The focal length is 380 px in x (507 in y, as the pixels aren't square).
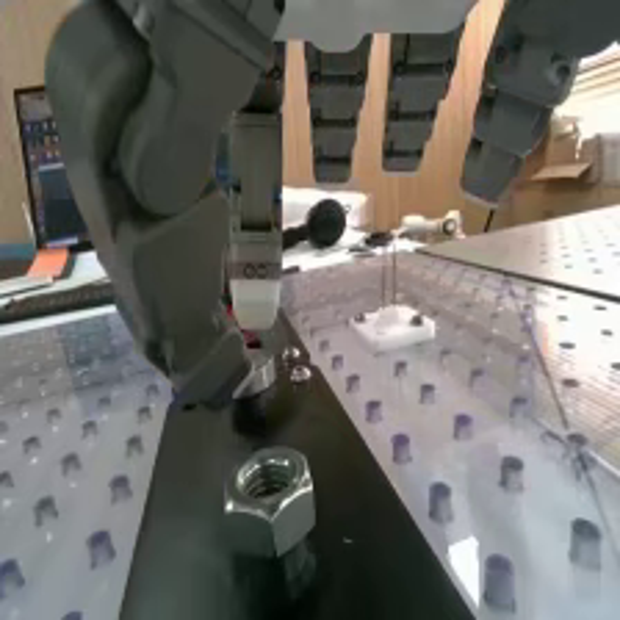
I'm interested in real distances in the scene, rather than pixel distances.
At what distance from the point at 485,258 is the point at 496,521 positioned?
11.78 inches

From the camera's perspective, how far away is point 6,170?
7.578ft

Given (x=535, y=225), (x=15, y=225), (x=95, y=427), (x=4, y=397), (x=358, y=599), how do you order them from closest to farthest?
(x=358, y=599) → (x=95, y=427) → (x=4, y=397) → (x=535, y=225) → (x=15, y=225)

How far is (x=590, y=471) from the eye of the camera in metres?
0.108

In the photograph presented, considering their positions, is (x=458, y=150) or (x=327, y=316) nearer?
(x=327, y=316)

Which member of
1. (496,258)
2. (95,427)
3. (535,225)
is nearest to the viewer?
(95,427)

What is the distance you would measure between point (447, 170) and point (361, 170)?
74.0 centimetres

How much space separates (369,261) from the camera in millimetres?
427

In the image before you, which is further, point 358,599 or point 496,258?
point 496,258

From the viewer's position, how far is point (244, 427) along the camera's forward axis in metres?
0.140

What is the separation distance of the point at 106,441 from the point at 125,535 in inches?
2.39

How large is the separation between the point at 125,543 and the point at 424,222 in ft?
9.026

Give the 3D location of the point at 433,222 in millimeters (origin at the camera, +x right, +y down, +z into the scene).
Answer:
(851, -462, 2707)

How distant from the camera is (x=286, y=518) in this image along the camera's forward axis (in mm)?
77

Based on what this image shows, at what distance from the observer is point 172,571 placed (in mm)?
88

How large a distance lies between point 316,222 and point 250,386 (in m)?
0.901

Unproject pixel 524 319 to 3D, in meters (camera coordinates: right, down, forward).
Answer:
(0.119, 0.005, 0.213)

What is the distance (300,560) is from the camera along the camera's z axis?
0.082 m

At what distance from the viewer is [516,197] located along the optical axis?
122.21 inches

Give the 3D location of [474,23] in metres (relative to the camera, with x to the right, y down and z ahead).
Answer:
(1.220, -1.633, 2.856)

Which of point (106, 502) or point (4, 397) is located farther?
point (4, 397)

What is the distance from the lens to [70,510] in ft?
0.415

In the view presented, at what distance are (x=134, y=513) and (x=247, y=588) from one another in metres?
0.059
